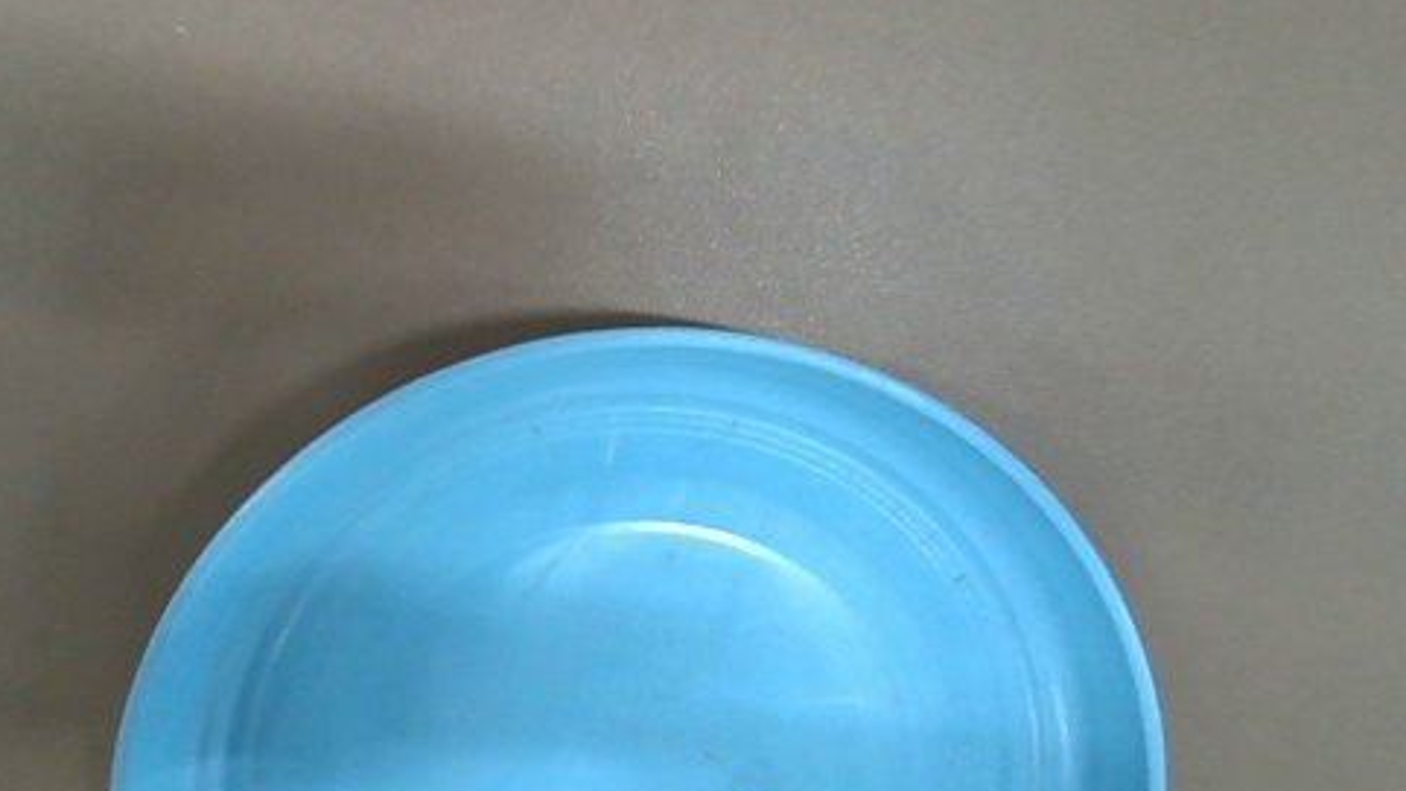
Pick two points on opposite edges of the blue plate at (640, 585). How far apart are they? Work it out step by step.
Real size ≈ 18.4 cm
Edge pixels: (157, 632), (1159, 732)
Apparent size = √((1159 - 157)² + (732 - 632)²) = 1007 px
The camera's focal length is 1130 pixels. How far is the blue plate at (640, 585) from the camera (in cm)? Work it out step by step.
Depth = focal length · real size / apparent size = 1130 · 18.4 / 1007 = 20.6 cm
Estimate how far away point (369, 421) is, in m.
0.191
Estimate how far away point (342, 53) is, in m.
0.200
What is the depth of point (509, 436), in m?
0.203
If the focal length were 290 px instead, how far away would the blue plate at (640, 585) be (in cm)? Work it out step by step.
Depth = focal length · real size / apparent size = 290 · 18.4 / 1007 = 5.3 cm
